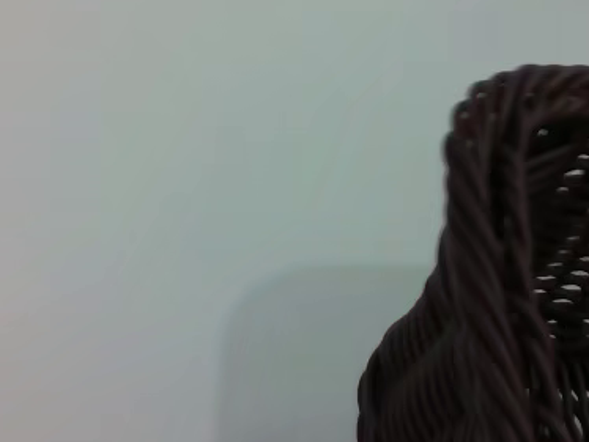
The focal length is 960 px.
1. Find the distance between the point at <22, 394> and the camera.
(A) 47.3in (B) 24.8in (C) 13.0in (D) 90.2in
C
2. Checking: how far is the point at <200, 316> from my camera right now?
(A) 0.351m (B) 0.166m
A
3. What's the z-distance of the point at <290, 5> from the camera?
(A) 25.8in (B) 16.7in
B
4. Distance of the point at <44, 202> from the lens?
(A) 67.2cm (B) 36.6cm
B
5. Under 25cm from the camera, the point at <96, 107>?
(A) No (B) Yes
A
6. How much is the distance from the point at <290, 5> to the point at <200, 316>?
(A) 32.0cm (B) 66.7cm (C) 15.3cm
C
